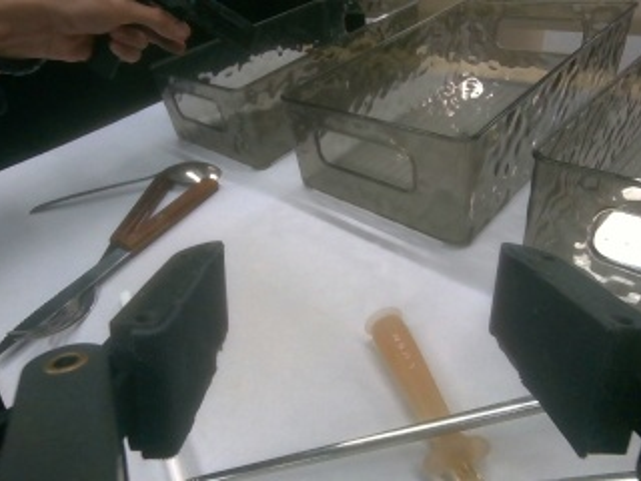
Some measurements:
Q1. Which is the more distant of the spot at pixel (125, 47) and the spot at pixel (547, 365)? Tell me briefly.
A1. The spot at pixel (125, 47) is more distant.

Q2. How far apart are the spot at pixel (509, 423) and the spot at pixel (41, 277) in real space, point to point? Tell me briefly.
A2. ~328 mm

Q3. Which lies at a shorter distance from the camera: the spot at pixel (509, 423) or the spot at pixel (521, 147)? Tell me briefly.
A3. It looks like the spot at pixel (509, 423) is nearer.

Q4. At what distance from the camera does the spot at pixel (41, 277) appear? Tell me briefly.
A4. Estimated at 326 mm.

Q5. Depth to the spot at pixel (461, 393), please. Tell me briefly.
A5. 202 mm or so.

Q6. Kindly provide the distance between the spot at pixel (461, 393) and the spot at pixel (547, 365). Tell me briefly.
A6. I'd say 131 mm.

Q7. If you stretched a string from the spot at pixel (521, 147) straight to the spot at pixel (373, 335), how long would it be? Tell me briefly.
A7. The distance is about 158 mm.

